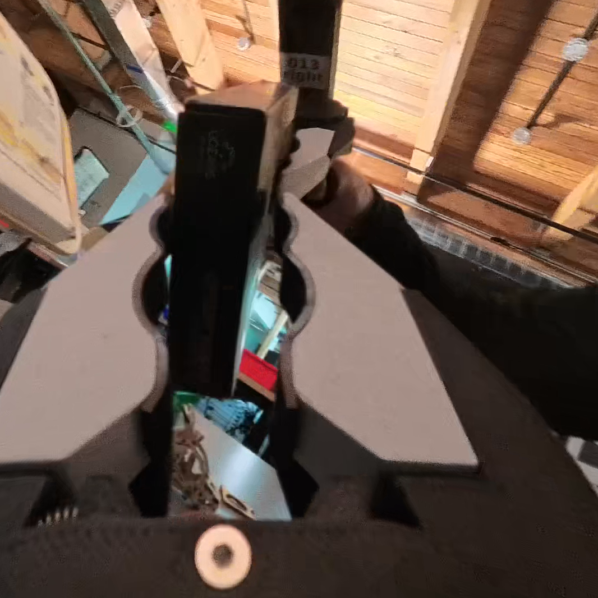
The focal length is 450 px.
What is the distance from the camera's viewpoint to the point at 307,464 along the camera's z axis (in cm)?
8.1

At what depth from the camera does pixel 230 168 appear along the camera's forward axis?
10.9cm

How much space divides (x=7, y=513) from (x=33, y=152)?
495mm

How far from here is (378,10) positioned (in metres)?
3.201

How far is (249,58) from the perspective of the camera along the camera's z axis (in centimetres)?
440.2

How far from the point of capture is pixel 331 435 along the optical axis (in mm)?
71

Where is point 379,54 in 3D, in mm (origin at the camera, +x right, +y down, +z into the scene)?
(627, -2013, 3596)

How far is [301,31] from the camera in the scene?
1.015 feet

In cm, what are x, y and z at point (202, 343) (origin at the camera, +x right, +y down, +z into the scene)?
(-2.9, 1.2, 13.0)

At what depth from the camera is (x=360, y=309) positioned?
0.092m

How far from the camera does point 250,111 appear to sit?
0.341 feet

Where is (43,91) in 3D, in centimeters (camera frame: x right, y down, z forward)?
(-31.4, -25.6, 48.3)

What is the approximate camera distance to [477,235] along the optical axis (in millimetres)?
4298
